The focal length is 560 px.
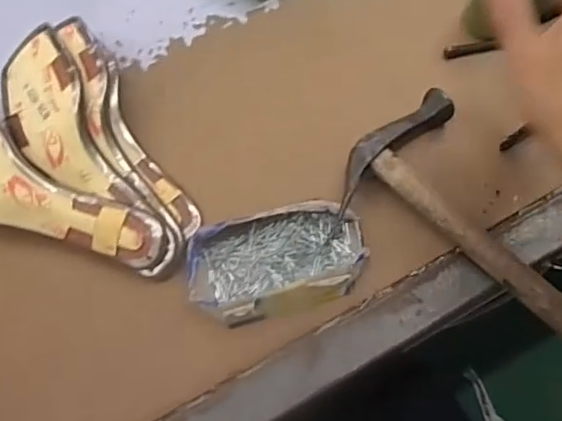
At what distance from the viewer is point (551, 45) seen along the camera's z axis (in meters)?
0.347

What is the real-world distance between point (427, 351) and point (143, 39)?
0.460 metres

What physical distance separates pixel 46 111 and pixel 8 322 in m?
0.168

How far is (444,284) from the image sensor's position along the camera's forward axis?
43.5 centimetres

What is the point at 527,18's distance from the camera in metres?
0.355

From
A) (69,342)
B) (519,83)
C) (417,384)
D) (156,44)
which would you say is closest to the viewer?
(519,83)

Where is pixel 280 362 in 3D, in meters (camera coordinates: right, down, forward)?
(0.000, 0.116, 0.419)

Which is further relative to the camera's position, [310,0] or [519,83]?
[310,0]

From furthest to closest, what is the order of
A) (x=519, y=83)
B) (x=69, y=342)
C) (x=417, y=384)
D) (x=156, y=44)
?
(x=417, y=384) → (x=156, y=44) → (x=69, y=342) → (x=519, y=83)

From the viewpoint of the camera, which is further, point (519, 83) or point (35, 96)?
point (35, 96)

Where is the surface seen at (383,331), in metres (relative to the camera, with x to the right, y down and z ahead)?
(0.078, 0.093, 0.427)

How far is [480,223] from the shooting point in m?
0.447

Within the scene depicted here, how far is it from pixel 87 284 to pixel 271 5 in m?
0.305

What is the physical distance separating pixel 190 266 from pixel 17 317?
5.63 inches

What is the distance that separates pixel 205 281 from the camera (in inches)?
17.00

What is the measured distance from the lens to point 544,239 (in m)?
0.452

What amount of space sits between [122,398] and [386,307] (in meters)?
0.211

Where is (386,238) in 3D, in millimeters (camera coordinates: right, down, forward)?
(84, 23, 450)

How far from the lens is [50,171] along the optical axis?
449 millimetres

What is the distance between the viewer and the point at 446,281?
435 millimetres

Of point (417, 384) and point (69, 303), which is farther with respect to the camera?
point (417, 384)

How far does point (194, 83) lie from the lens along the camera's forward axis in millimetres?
519

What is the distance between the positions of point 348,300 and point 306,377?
0.220ft
